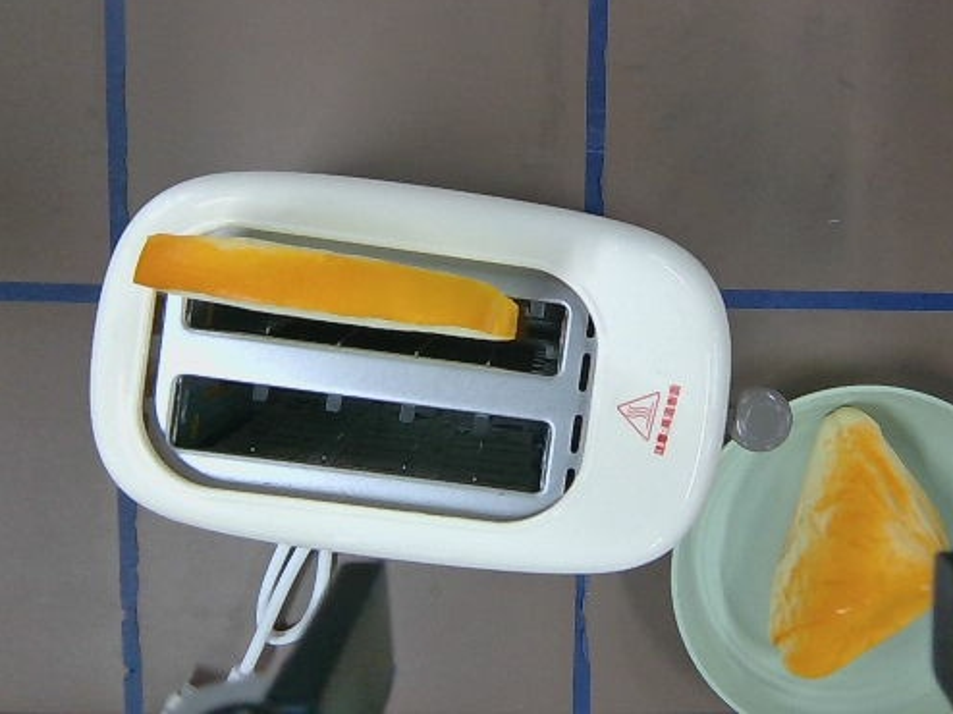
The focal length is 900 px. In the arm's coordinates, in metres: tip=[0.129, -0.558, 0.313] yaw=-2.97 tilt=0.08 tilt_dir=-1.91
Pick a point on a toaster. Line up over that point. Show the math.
Toaster: pixel (556, 448)
Where the gripper would land: (607, 399)
Gap right in the image: about -0.018 m
Gap up in the image: about -0.018 m
Image right, in the arm's axes = (cos(yaw), sin(yaw)) = (cos(-2.97), sin(-2.97)) = (-0.985, -0.171)
Image up, in the arm's axes = (-sin(yaw), cos(yaw)) = (0.171, -0.985)
Move = gap right * image right + gap up * image up = -0.018 * (-0.985, -0.171) + (-0.018) * (0.171, -0.985) = (0.015, 0.021) m
Target = tip + move = (0.129, -0.558) + (0.015, 0.021) = (0.144, -0.537) m
Length of the move = sqrt(0.015^2 + 0.021^2) = 0.026 m
Lined up before moving (within 0.02 m)? 0.026 >= 0.02, so no
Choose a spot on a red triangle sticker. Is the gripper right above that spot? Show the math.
Red triangle sticker: pixel (643, 410)
Where the gripper would land: (607, 399)
Gap right in the image: about 0.012 m
Gap up in the image: about -0.004 m
Image right, in the arm's axes = (cos(yaw), sin(yaw)) = (cos(-2.97), sin(-2.97)) = (-0.985, -0.171)
Image up, in the arm's axes = (-sin(yaw), cos(yaw)) = (0.171, -0.985)
Move = gap right * image right + gap up * image up = 0.012 * (-0.985, -0.171) + (-0.004) * (0.171, -0.985) = (-0.013, 0.002) m
Target = tip + move = (0.129, -0.558) + (-0.013, 0.002) = (0.116, -0.556) m
Length of the move = sqrt((-0.013)^2 + 0.002^2) = 0.013 m
Lined up (within 0.02 m)? 0.013 < 0.02, so yes
